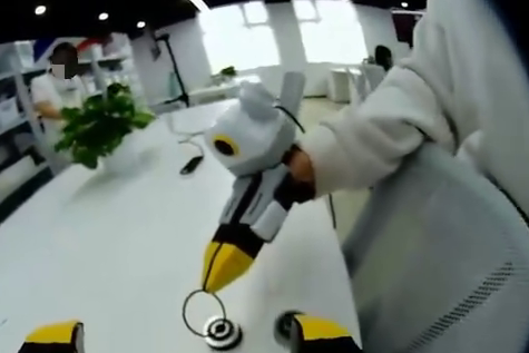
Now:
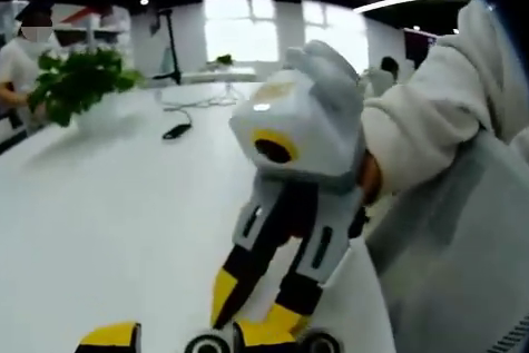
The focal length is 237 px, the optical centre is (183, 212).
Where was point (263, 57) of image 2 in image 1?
[264, 62]
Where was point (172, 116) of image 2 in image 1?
[186, 149]
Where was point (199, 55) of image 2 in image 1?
[203, 69]
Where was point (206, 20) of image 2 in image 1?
[203, 33]
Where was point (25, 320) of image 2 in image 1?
[95, 326]
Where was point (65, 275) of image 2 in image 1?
[121, 292]
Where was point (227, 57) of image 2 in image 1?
[230, 68]
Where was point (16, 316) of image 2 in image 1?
[87, 325]
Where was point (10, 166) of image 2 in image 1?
[48, 207]
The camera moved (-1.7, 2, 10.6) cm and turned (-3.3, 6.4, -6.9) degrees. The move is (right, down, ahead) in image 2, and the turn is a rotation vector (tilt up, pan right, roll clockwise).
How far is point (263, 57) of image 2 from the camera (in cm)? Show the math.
Same point in image 1: (264, 62)
Lens distortion: too large to triangulate
Depth ≈ 384.5 cm
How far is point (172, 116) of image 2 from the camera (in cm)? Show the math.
Same point in image 1: (186, 149)
Lens distortion: too large to triangulate
Depth ≈ 75.2 cm
